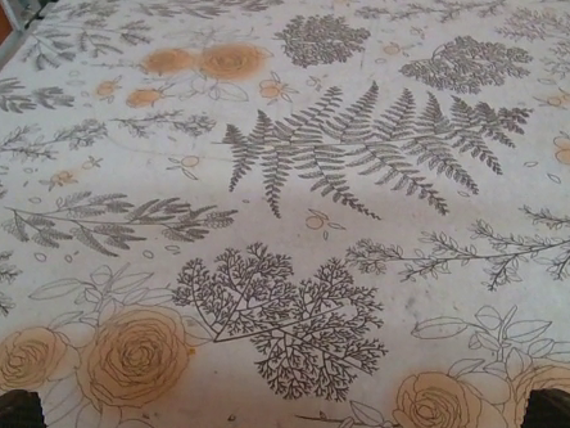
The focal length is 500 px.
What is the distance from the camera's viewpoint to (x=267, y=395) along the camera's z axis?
165mm

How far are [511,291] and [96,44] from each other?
0.959 feet

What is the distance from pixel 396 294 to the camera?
0.190 meters

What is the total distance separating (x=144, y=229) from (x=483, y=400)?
150 mm

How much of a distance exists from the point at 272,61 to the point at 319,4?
0.249 ft

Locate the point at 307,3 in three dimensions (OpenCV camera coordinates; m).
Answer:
(0.015, -0.145, 0.355)

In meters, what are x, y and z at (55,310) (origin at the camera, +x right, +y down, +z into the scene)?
(-0.090, 0.038, 0.193)

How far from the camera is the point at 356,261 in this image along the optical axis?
202 mm

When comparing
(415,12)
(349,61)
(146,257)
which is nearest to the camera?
(146,257)

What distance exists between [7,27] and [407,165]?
1.260 feet

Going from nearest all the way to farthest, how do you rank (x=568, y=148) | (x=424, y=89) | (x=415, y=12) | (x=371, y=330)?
(x=371, y=330) → (x=568, y=148) → (x=424, y=89) → (x=415, y=12)

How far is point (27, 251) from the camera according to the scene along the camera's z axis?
0.215 metres

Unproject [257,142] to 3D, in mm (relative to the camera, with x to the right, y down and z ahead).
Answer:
(-14, -36, 256)

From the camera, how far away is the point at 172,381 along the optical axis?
0.171 m

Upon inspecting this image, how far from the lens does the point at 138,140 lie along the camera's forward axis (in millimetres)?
262

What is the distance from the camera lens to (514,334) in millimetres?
176

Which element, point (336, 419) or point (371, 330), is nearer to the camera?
point (336, 419)

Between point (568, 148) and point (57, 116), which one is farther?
point (57, 116)

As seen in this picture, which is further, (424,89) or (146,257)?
(424,89)

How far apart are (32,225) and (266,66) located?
0.160 meters

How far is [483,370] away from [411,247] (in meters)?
0.057

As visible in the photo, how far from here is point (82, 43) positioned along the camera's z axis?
337mm

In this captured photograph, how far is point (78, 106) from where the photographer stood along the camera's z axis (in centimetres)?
28.7
